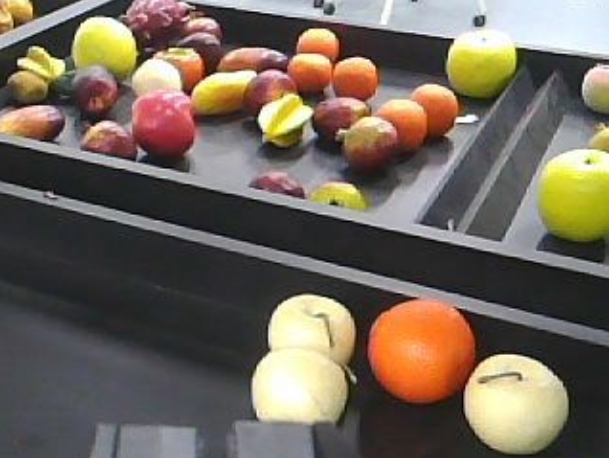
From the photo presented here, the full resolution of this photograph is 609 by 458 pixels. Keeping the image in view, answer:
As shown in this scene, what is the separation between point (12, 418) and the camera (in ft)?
2.68

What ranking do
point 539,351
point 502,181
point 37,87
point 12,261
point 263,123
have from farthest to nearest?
1. point 37,87
2. point 263,123
3. point 502,181
4. point 12,261
5. point 539,351

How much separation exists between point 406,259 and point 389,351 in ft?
0.66

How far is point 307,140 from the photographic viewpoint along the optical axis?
1.39m

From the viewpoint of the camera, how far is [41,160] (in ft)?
3.80

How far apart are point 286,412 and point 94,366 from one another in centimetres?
21.9

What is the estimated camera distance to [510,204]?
121.6 centimetres

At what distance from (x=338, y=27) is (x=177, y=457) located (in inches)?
63.03

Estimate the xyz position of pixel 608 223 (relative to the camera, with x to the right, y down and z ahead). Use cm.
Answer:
(34.0, -0.6, 111.2)

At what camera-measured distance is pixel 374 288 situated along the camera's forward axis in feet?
3.03

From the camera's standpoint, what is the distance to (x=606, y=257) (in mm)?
1128

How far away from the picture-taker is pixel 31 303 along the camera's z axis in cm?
98.0

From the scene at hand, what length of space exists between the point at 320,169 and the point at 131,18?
558 millimetres

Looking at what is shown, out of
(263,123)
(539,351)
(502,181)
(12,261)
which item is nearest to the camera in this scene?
(539,351)

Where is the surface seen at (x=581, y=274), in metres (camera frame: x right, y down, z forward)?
(0.267, 0.045, 0.954)

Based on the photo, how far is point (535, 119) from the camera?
4.594ft

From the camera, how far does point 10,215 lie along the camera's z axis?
106.9cm

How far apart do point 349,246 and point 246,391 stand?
0.24 metres

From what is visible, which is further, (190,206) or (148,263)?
(190,206)

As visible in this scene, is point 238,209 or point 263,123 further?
point 263,123

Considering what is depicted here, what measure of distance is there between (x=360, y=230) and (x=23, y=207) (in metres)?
0.38

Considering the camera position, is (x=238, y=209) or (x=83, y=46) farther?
(x=83, y=46)

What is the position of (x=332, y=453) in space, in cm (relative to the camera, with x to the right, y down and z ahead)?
(0.3, 2.6, 11.2)
